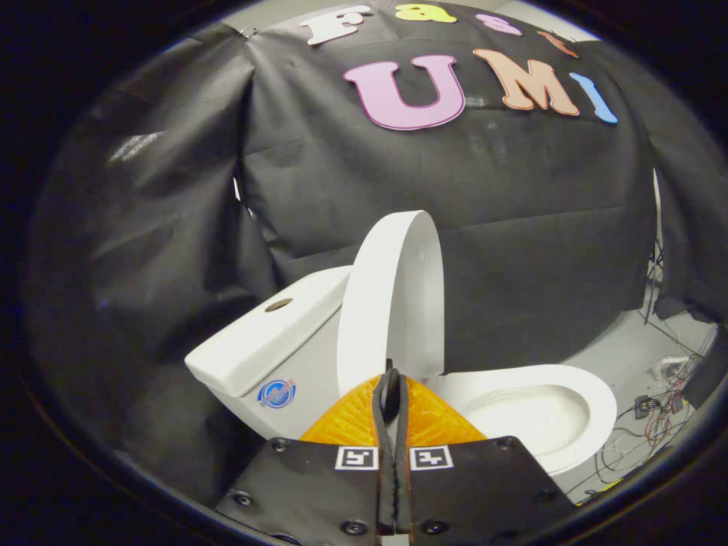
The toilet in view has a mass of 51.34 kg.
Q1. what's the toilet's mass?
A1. The toilet's mass is 51.34 kg.

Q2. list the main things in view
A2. toilet, gripper fingers, black sheeting, colored letters, loose cables

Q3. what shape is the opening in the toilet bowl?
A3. oval

Q4. Please report the distance between the lens and the surface at (524, 145). (in mm) Answer in JSON.
A4. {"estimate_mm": 478}

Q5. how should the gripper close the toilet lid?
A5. lower it slowly, don't let it slam

